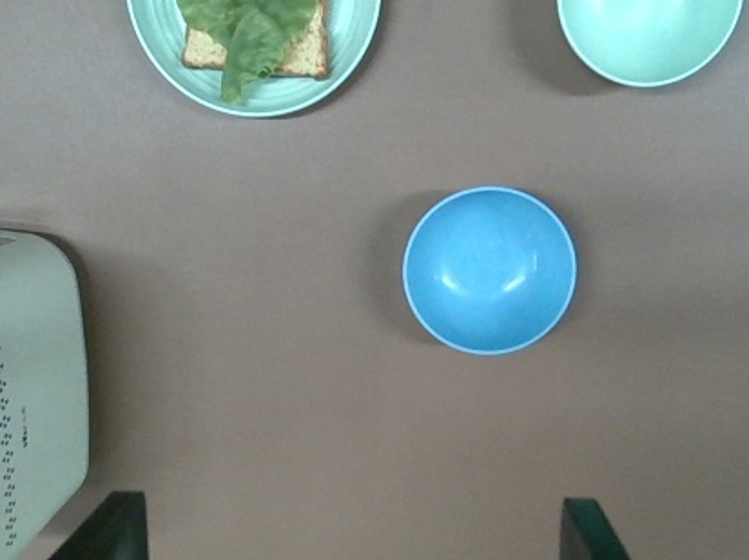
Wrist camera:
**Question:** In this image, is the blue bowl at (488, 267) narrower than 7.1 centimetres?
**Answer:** no

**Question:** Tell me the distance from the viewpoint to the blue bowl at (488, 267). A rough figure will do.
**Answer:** Approximately 60 centimetres.

